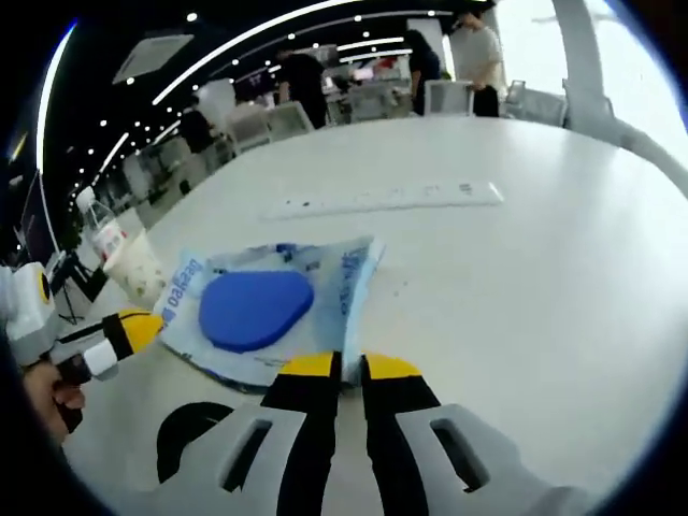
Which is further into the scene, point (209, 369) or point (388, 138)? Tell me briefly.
Point (388, 138) is deeper.
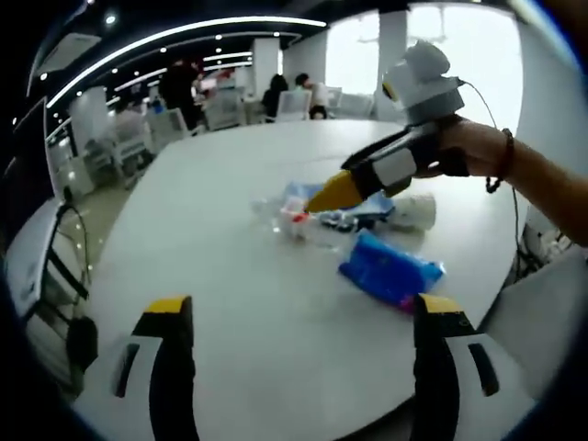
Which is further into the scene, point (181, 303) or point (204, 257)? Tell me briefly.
Point (204, 257) is deeper.
